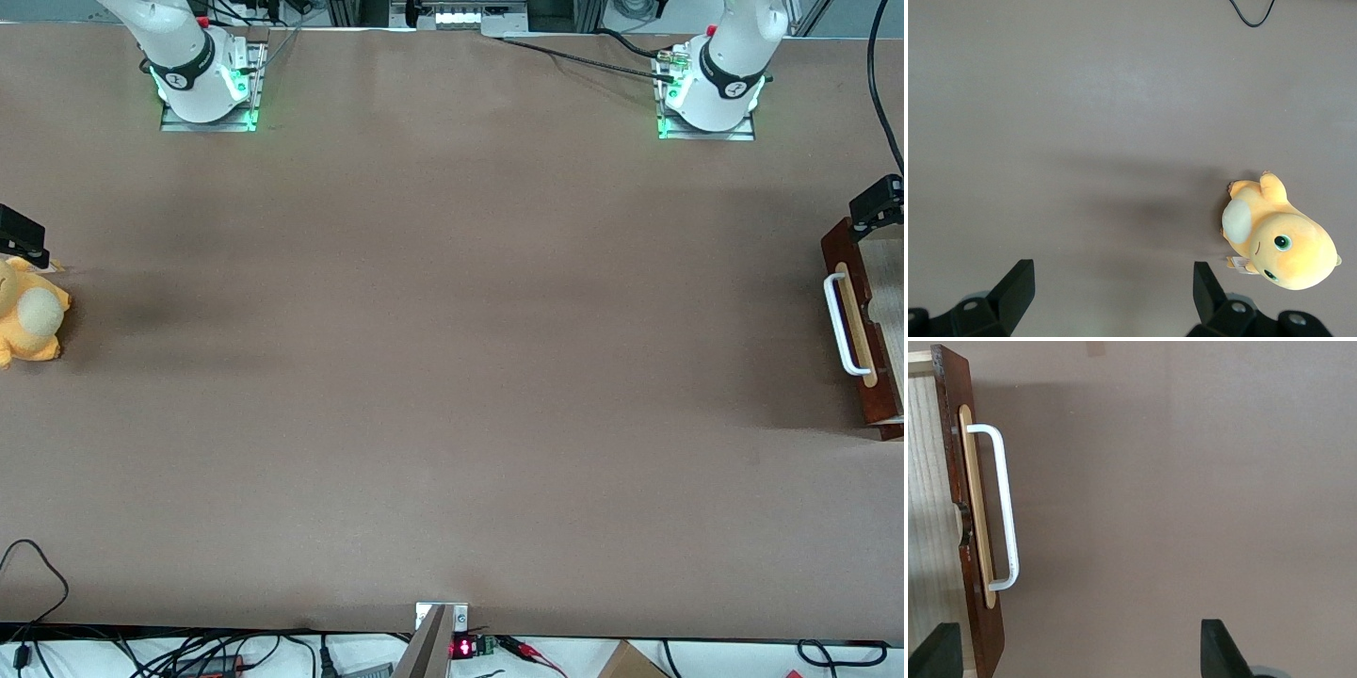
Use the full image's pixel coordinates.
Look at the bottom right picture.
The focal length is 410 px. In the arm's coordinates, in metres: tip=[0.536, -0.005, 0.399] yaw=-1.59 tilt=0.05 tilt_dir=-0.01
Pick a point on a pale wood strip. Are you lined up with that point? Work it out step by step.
Pale wood strip: pixel (976, 503)
Where the gripper would land: (1098, 480)
Offset right in the picture ≈ -0.118 m
Offset up in the picture ≈ -0.002 m
Picture right, in the arm's axes = (cos(yaw), sin(yaw)) = (cos(-1.59), sin(-1.59)) = (-0.019, -1.000)
Picture up, in the arm's axes = (-sin(yaw), cos(yaw)) = (1.000, -0.019)
Move = offset right * picture right + offset up * picture up = -0.118 * (-0.019, -1.000) + (-0.002) * (1.000, -0.019) = (0.000, 0.118) m
New position = tip + move = (0.536, -0.005) + (0.000, 0.118) = (0.536, 0.113) m
Length of the move = sqrt(0.000^2 + 0.118^2) = 0.118 m
Lined up (within 0.02 m)? 0.118 >= 0.02, so no
